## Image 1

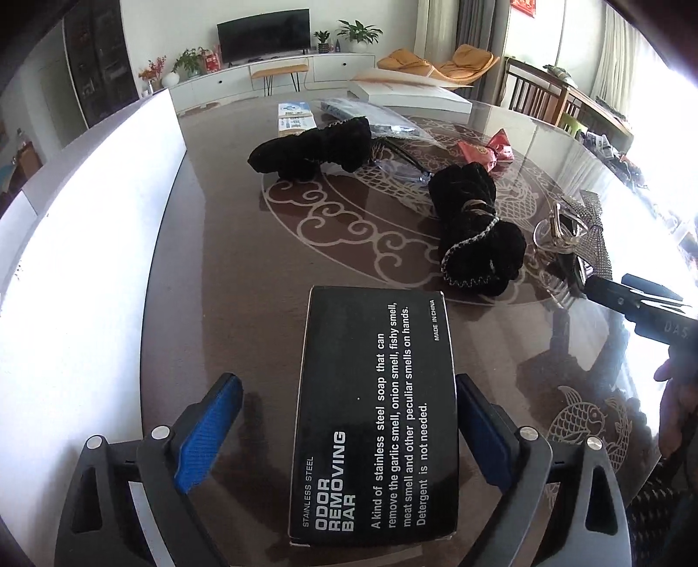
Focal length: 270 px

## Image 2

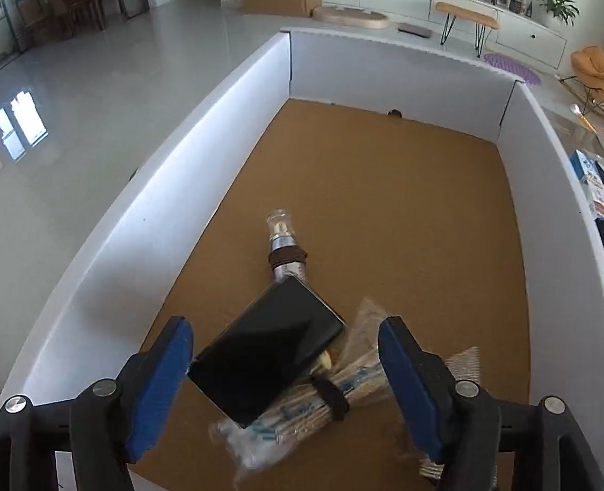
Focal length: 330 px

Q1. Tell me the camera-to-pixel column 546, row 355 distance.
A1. 185 millimetres

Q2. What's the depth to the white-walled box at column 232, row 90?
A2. 259 millimetres

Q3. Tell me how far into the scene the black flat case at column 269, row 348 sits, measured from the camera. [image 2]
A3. 143 millimetres

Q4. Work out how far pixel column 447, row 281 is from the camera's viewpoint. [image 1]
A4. 161 millimetres

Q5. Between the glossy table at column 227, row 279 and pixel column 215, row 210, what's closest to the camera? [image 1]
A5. the glossy table at column 227, row 279

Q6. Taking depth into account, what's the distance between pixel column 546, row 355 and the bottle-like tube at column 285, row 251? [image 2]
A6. 217 millimetres

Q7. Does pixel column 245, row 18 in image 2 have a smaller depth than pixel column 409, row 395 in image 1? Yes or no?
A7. no

